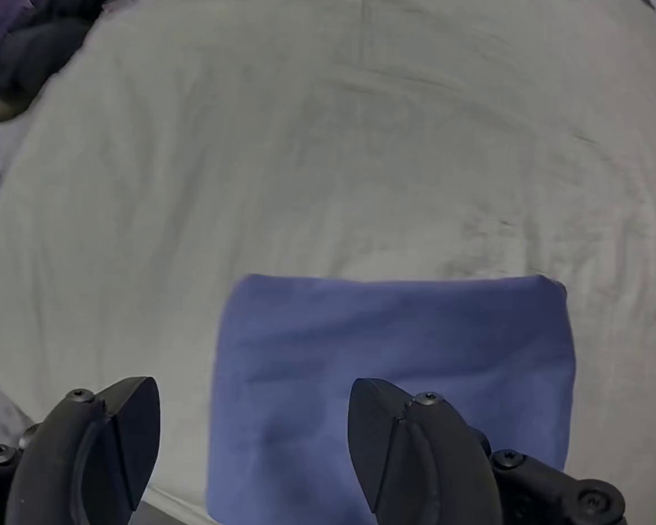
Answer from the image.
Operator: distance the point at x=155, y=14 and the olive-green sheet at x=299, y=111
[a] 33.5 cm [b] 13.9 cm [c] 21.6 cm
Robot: [a]
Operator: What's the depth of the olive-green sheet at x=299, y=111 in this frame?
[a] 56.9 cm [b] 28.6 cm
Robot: [b]
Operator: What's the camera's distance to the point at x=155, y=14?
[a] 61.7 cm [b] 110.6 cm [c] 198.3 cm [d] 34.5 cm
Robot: [d]
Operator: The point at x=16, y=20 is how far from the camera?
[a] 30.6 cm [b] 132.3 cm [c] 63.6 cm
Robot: [a]
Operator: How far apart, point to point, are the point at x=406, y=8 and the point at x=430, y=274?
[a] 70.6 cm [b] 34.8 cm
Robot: [b]
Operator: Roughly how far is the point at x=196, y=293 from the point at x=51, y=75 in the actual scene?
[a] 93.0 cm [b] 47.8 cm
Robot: [b]
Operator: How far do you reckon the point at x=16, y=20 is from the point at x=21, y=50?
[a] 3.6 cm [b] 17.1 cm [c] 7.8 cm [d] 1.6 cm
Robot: [b]
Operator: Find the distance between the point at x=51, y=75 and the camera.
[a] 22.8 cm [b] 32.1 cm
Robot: [b]
